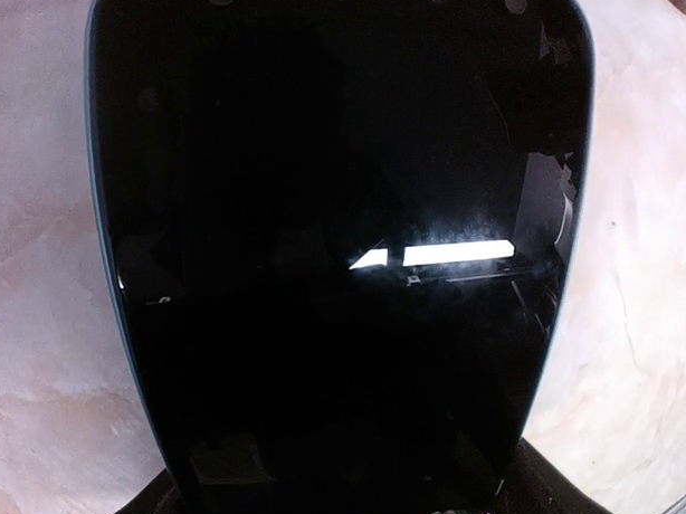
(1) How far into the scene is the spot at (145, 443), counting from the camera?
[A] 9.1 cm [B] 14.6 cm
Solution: [A]
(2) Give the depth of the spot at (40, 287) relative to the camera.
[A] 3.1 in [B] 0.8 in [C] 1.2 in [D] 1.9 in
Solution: [A]
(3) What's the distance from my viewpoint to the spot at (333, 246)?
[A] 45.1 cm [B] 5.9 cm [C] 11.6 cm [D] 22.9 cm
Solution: [B]
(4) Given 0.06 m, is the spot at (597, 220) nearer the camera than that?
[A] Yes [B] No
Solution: [B]
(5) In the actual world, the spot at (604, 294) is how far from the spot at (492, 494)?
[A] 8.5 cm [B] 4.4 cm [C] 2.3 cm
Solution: [A]
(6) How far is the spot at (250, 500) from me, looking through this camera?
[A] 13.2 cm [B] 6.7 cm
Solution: [B]
